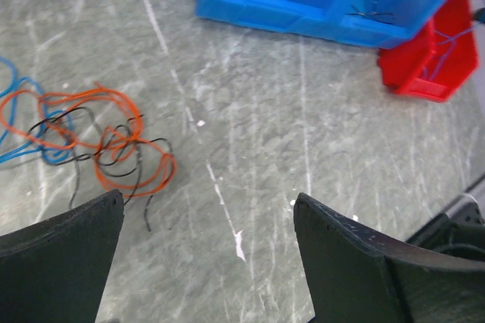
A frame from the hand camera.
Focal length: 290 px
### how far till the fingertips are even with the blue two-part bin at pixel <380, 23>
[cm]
~28.8 cm

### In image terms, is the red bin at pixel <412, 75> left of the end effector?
No

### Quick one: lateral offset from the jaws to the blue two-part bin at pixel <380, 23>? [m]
0.206 m right

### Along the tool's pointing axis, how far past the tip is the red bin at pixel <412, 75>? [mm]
~266 mm

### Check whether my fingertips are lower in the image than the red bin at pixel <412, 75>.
Yes

